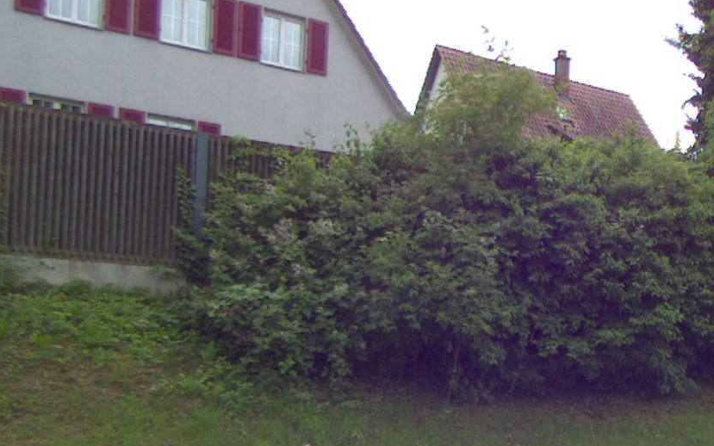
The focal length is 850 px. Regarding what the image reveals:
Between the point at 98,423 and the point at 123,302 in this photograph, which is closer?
the point at 98,423

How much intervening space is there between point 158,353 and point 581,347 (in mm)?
5558

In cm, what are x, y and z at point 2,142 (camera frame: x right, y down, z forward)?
(-462, -96, 1292)

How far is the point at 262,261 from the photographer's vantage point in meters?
12.3

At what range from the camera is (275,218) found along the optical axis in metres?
12.4

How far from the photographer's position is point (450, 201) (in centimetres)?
1214

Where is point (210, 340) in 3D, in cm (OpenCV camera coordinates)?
(-190, 152, 1193)

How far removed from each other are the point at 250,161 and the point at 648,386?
23.4 feet

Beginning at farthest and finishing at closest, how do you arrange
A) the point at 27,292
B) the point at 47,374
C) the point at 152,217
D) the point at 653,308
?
1. the point at 152,217
2. the point at 27,292
3. the point at 653,308
4. the point at 47,374

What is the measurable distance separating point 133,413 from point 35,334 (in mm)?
1889

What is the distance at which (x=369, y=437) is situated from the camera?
10225 mm

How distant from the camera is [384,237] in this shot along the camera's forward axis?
12.5m

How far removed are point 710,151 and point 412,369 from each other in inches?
307

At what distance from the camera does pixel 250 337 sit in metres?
11.1

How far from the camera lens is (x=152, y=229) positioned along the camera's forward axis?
43.9 ft

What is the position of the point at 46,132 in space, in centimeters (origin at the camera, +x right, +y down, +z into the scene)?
(-414, -113, 1314)

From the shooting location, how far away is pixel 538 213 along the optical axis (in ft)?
40.1

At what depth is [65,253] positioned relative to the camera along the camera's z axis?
1297cm

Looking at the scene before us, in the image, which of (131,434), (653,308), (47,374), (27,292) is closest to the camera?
(131,434)

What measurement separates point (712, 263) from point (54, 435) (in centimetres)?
982

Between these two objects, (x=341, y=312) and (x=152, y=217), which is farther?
(x=152, y=217)

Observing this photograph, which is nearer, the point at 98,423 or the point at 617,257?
the point at 98,423

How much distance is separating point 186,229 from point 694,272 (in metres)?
7.65
